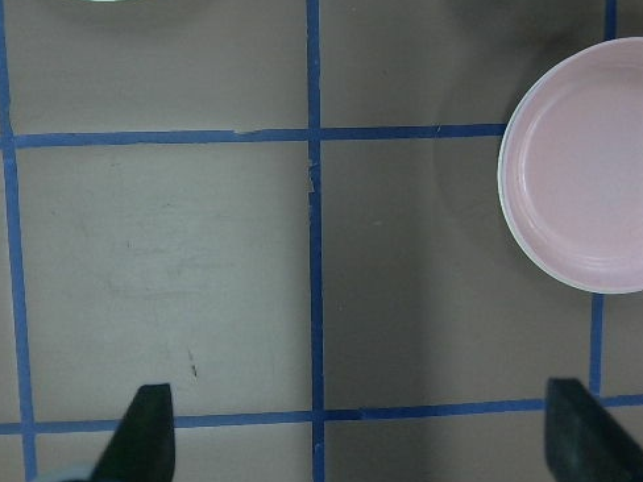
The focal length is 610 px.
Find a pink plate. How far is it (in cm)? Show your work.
Location: (613, 174)
Edge pixels: (612, 41), (612, 291)
Apparent size = 291 - 41 = 250 px
Physical size: about 20.0 cm
Depth = focal length * physical size / apparent size = 610 * 20.0 / 250 = 48.8 cm
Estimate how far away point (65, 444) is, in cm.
51.3
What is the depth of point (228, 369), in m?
0.512
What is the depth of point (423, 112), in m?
0.497
